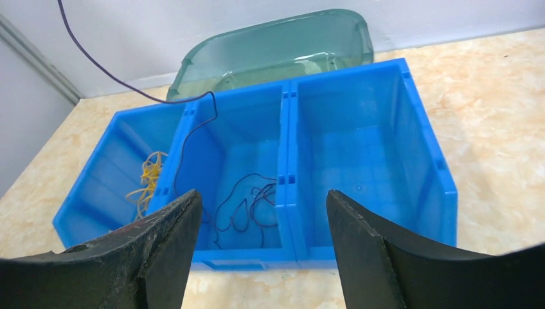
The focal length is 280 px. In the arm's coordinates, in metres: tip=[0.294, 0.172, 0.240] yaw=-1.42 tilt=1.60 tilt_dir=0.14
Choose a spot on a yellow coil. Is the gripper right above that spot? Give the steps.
Yellow coil: pixel (152, 165)
Where the gripper would land: (323, 304)
Offset right in the image ≈ -0.238 m
Offset up in the image ≈ 0.199 m
Image right, in the arm's axes = (cos(yaw), sin(yaw)) = (cos(-1.42), sin(-1.42)) = (0.150, -0.989)
Image up, in the arm's axes = (-sin(yaw), cos(yaw)) = (0.989, 0.150)
Move = offset right · image right + offset up · image up = -0.238 · (0.150, -0.989) + 0.199 · (0.989, 0.150) = (0.161, 0.265) m
Goal = tip + move = (0.294, 0.172) + (0.161, 0.265) = (0.455, 0.437) m
Length of the move = √(0.161² + 0.265²) = 0.310 m
Lined up (within 0.02 m)? 0.310 ≥ 0.02, so no
